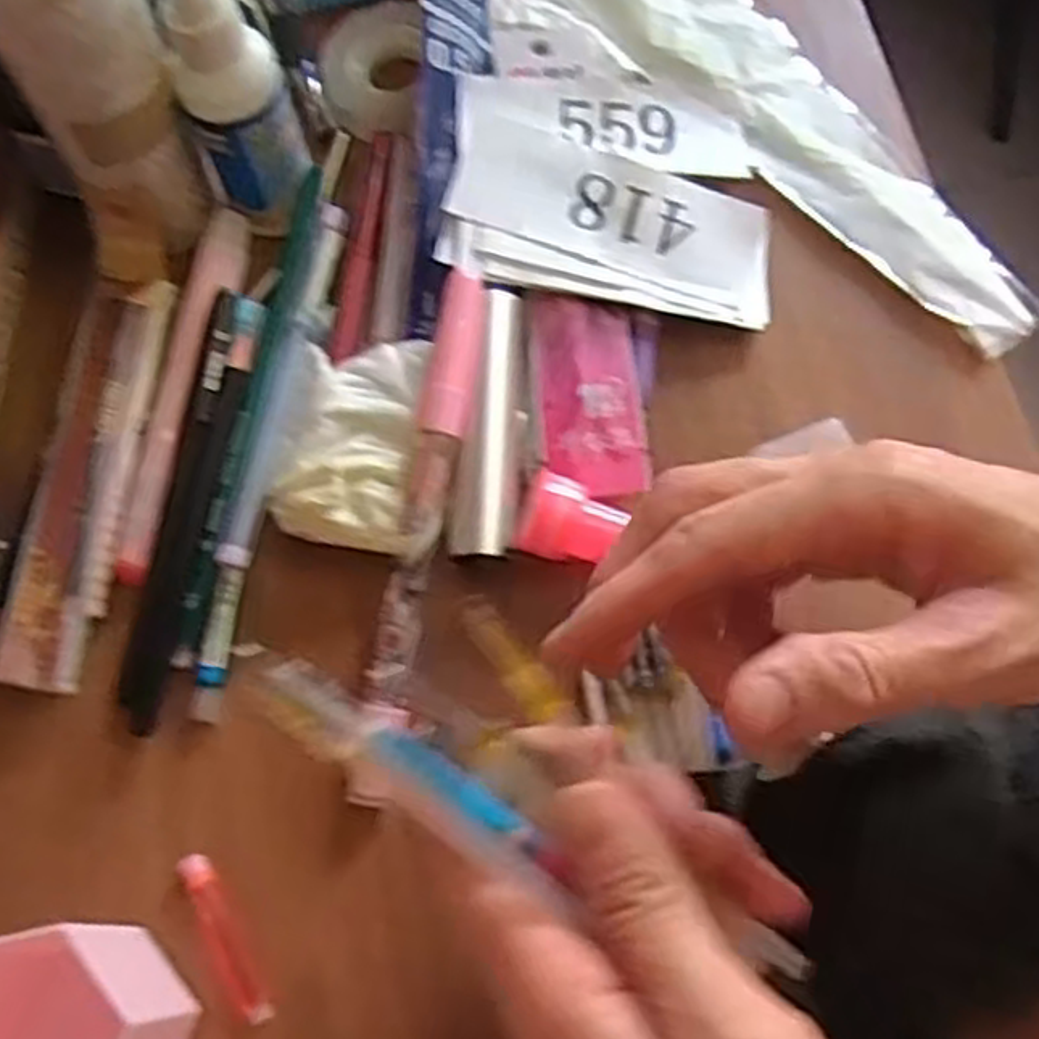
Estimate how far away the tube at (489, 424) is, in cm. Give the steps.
Endpoints: (516, 295), (476, 561)
Real size ≈ 8.9 cm
Size in the image = √((516 - 476)² + (561 - 295)²) = 269 px
Focal length ≈ 1100 px
Depth = focal length · real size / size in the image = 1100 · 8.9 / 269 = 36.4 cm
